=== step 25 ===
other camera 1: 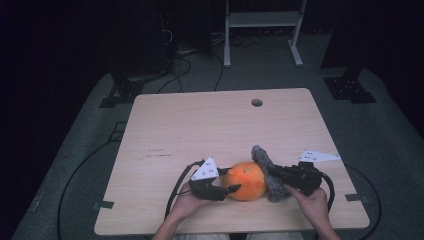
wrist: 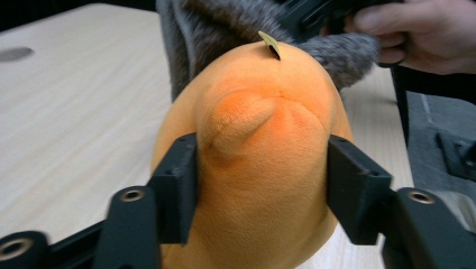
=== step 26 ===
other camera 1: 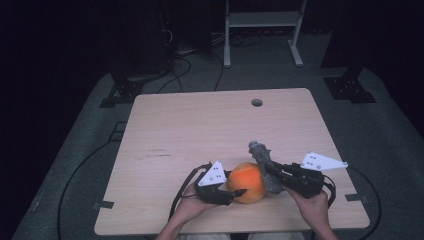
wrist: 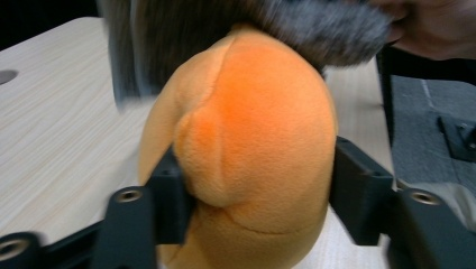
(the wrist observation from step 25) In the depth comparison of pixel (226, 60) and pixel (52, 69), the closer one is pixel (226, 60).
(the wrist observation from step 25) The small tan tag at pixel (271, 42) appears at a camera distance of 97 millimetres.
